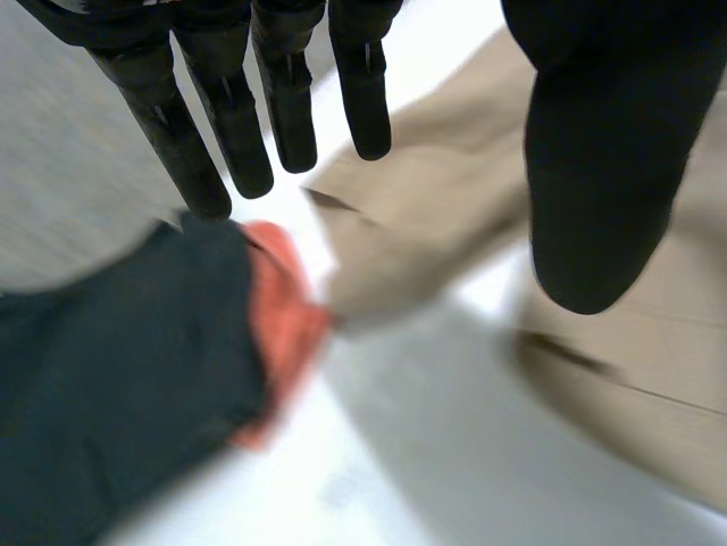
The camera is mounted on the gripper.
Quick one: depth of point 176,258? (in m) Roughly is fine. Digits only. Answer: 0.40
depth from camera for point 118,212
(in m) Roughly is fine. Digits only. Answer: 0.66
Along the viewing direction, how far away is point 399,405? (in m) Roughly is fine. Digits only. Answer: 0.24
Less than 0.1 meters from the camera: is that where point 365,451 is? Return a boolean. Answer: False
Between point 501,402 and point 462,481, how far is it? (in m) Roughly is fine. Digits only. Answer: 0.04
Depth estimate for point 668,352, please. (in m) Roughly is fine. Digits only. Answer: 0.18
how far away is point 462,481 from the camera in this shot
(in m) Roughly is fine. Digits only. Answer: 0.20
